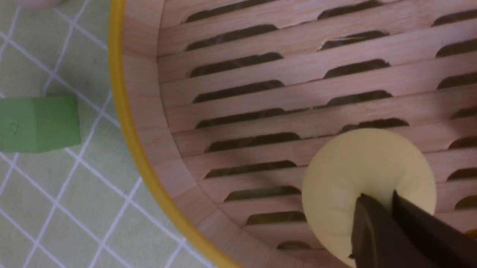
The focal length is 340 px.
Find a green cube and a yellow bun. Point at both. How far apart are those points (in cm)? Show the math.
Green cube: at (38, 119), depth: about 21.9 cm
Yellow bun: at (370, 163), depth: about 11.3 cm
Offset across the image: about 17.6 cm
Depth offset = 21.9 - 11.3 = 10.6 cm
Distance = sqrt(offset across the image^2 + depth offset^2) = sqrt(17.6^2 + 10.6^2) = 20.5 cm
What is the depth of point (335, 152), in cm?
11.9
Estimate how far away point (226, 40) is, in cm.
18.5
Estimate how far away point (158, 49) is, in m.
0.191
